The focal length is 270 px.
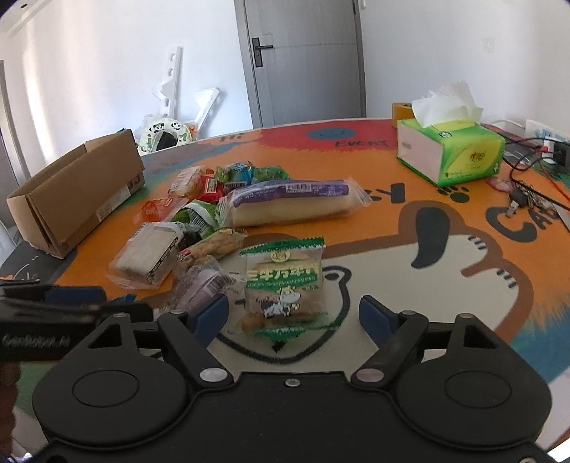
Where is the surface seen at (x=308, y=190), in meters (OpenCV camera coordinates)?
(0.013, -0.038, 0.229)

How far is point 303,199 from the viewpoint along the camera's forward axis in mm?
231

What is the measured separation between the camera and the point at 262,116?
1.840m

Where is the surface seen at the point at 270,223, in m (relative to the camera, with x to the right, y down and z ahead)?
(-0.021, -0.010, 0.244)

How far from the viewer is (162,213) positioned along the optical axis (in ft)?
0.819

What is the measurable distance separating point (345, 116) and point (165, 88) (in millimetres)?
1366

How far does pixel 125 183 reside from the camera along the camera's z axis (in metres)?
0.337

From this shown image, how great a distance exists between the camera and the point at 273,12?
4.507 ft

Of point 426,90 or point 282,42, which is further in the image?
point 282,42

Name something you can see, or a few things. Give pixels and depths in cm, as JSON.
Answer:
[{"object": "small purple packet", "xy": [203, 285], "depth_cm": 15.4}, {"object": "tissue box", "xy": [452, 153], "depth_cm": 24.8}, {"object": "green cow packet", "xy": [283, 285], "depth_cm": 16.0}]

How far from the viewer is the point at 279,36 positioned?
1.489 meters

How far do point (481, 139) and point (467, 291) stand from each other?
20.8cm

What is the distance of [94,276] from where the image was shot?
0.705ft

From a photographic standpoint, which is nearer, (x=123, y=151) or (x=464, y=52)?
(x=123, y=151)

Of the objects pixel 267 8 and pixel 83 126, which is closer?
pixel 267 8

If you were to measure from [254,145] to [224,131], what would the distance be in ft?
5.227

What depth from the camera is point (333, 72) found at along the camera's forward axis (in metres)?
1.675

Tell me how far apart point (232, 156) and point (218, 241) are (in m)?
0.272
